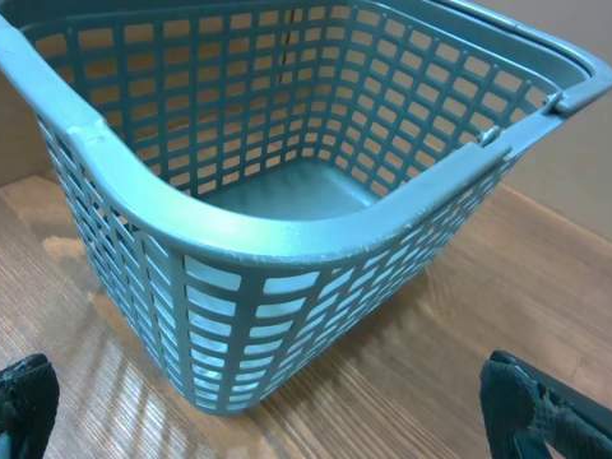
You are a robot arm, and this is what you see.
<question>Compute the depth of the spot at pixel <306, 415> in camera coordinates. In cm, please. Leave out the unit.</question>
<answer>37.7</answer>
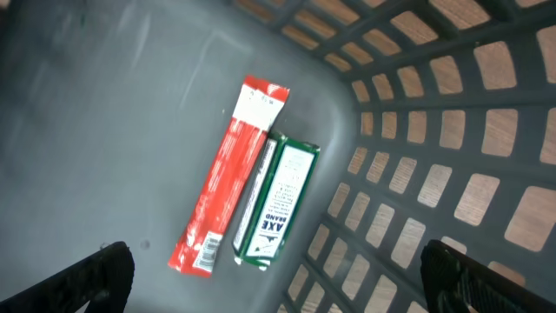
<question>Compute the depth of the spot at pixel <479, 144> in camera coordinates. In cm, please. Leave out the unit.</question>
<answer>13.6</answer>
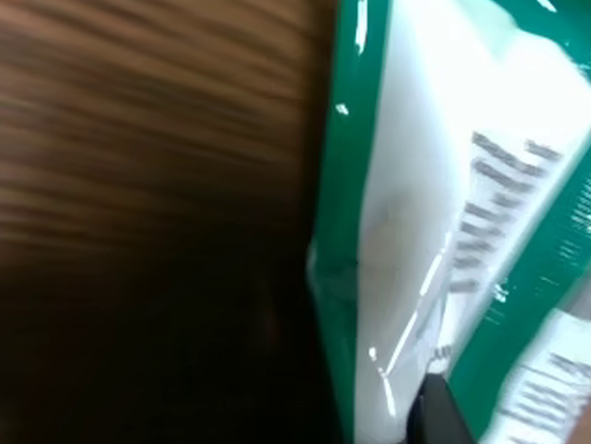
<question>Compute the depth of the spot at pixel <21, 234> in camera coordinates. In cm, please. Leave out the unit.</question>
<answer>7.9</answer>
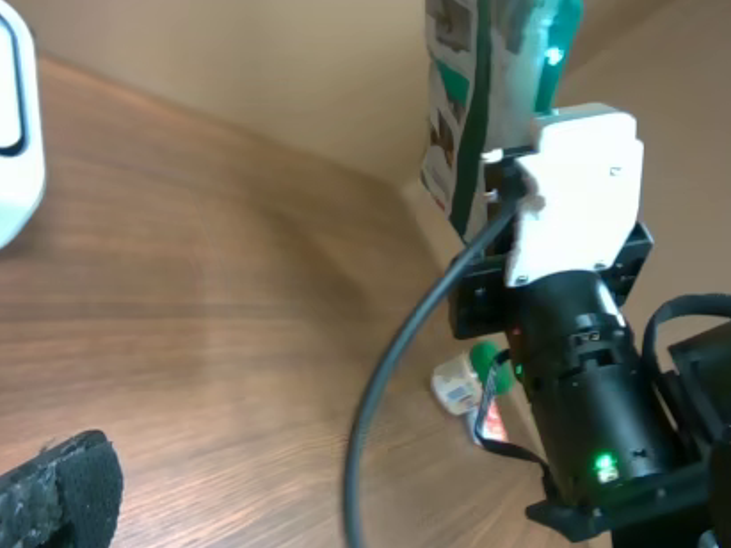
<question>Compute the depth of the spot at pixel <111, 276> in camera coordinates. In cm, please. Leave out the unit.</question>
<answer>40.3</answer>
